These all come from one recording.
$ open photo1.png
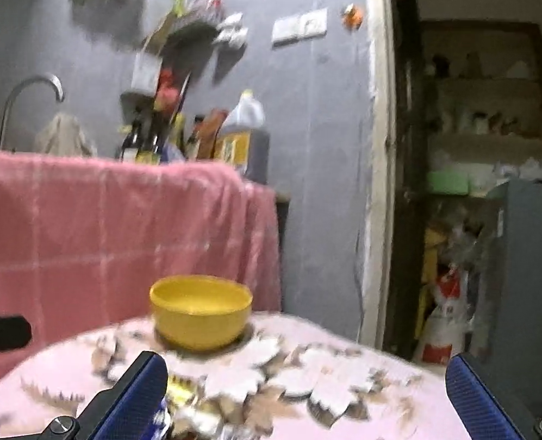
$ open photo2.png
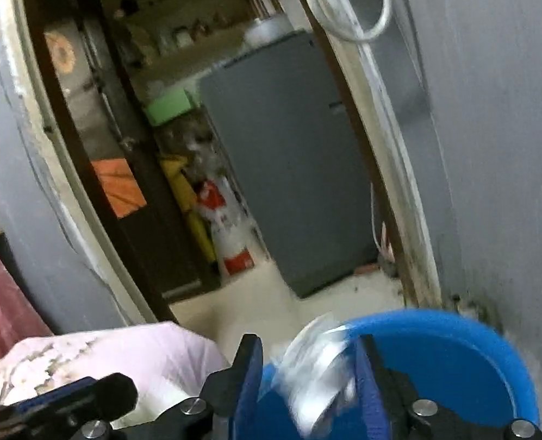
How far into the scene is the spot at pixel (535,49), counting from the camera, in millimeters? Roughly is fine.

Approximately 301 mm.

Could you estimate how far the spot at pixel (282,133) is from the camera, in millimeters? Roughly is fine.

Approximately 1038 mm.

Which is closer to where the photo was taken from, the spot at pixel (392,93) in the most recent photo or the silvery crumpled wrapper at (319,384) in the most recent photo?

The silvery crumpled wrapper at (319,384) in the most recent photo.

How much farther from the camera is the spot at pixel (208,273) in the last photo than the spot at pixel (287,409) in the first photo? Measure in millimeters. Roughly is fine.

1341 mm.

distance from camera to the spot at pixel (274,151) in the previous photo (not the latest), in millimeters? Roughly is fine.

Approximately 885 mm.

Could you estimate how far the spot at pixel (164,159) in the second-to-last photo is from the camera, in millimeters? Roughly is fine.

Approximately 841 mm.

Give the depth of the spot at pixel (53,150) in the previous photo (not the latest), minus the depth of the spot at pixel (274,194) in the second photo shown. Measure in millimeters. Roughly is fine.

-377 mm.

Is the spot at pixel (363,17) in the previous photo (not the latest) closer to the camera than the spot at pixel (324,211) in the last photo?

Yes.

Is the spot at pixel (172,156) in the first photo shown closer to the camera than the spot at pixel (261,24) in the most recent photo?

Yes.

